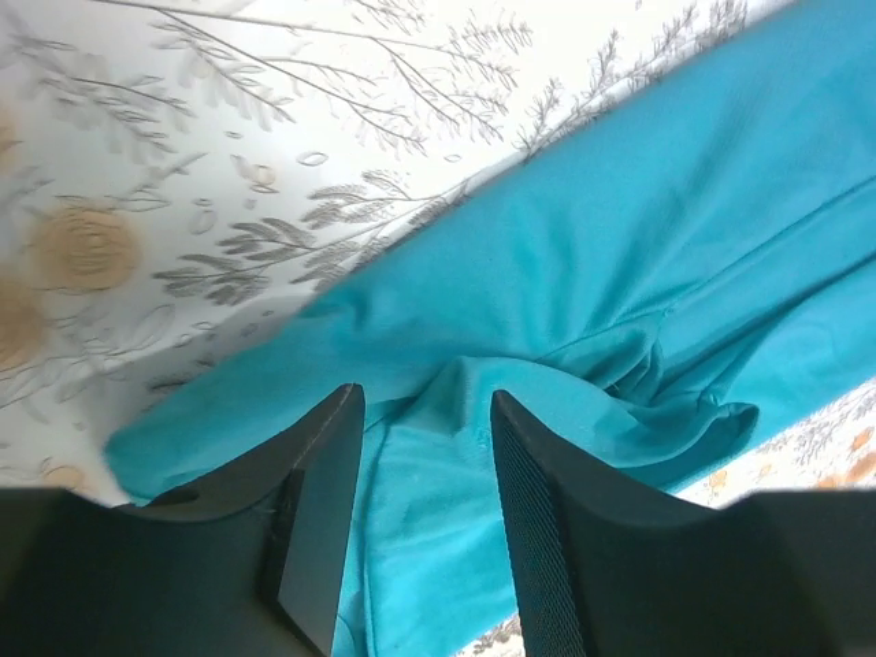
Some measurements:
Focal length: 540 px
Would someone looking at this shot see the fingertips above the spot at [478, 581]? yes
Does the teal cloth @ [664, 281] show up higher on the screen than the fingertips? yes
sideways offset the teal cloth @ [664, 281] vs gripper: right by 102 millimetres
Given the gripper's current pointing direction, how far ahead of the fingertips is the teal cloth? 82 millimetres
